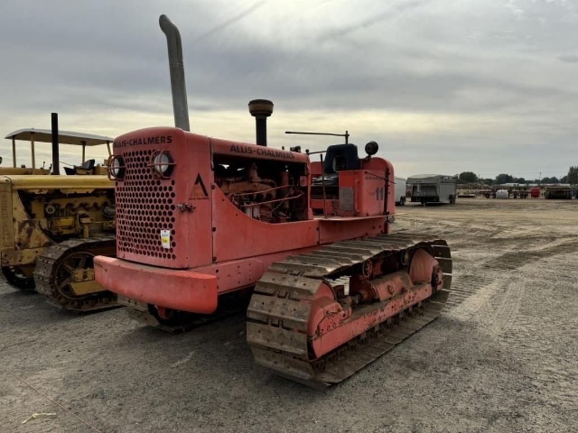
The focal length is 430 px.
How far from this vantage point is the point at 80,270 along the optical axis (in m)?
6.06

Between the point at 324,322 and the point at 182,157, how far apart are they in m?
1.77

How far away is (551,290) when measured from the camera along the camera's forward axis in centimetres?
698

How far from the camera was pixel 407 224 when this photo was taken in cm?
1875

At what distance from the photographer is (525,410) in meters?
3.21

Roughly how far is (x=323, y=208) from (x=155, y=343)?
271 cm

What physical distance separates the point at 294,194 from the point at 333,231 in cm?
74

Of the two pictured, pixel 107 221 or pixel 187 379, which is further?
pixel 107 221

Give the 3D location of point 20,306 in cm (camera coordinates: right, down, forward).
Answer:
(-402, 135, 636)

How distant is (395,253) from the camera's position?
5.26 metres

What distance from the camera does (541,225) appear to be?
17.0m

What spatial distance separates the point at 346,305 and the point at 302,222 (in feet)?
3.54

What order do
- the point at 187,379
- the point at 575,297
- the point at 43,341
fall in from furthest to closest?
the point at 575,297, the point at 43,341, the point at 187,379

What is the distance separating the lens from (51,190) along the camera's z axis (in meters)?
6.72

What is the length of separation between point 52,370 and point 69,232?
362 centimetres

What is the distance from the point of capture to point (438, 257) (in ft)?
20.5

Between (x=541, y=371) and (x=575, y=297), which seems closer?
(x=541, y=371)

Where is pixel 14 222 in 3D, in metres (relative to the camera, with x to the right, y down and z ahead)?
(-4.01, 0.09, 6.22)

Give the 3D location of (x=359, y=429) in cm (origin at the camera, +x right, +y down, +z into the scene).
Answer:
(49, 148, 296)

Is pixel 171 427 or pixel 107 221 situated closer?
pixel 171 427

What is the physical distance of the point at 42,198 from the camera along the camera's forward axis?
22.3 feet

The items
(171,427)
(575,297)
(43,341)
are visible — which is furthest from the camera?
(575,297)

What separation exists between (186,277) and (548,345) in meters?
3.87
